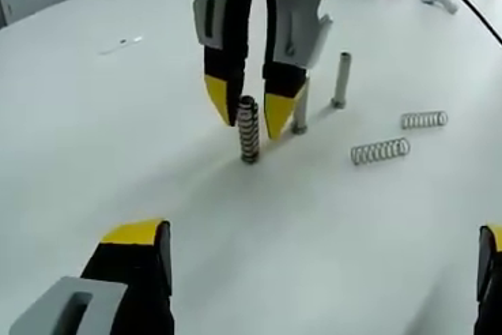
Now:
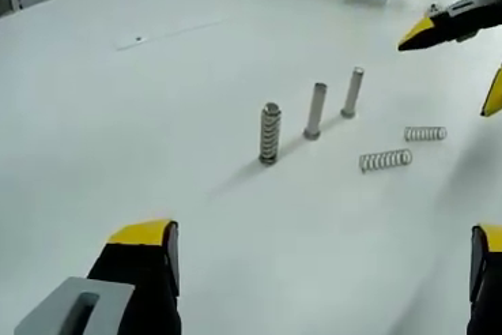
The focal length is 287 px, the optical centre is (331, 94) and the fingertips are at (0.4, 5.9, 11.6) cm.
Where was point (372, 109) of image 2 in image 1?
[363, 97]
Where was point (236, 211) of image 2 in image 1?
[219, 214]
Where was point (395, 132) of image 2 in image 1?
[390, 121]
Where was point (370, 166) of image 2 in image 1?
[363, 159]
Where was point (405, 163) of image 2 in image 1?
[402, 154]
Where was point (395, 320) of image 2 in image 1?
[410, 320]
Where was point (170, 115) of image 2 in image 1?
[152, 116]
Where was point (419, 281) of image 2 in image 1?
[432, 279]
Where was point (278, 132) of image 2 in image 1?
[257, 128]
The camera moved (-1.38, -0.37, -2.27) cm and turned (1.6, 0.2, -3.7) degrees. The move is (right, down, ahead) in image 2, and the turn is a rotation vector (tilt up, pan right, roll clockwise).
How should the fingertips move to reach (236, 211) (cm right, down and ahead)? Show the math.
In image 1: (219, 214)
Lens distortion: too large to triangulate
Estimated depth ≈ 19.7 cm
Right of the camera ≈ -7.3 cm
Down from the camera ≈ 8.9 cm
From the fingertips = (right, down, depth) − fingertips = (-7.3, 8.9, 19.7) − (0.4, 5.9, 11.6) = (-7.7, 3.0, 8.1) cm
Is that point where the fingertips would close? no
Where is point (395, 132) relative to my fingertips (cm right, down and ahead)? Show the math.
In image 1: (390, 121)
Lens distortion: small
With the camera's turn undone = (390, 121) rotated by (-1.6, -0.2, 3.7) degrees = (387, 133)
Parallax in x = 387 − 395 = -8 px, too small to triangulate
Estimated depth ≈ 31.8 cm
Right of the camera = (x − centre x) × depth ÷ focal length = (395 − 331) × 31.8 ÷ 287 = 7.1 cm
Down from the camera = (y − centre y) × depth ÷ focal length = (132 − 94) × 31.8 ÷ 287 = 4.2 cm
From the fingertips = (right, down, depth) − fingertips = (7.1, 4.2, 31.8) − (0.4, 5.9, 11.6) = (6.7, -1.7, 20.2) cm
Is that point where the fingertips would close? no
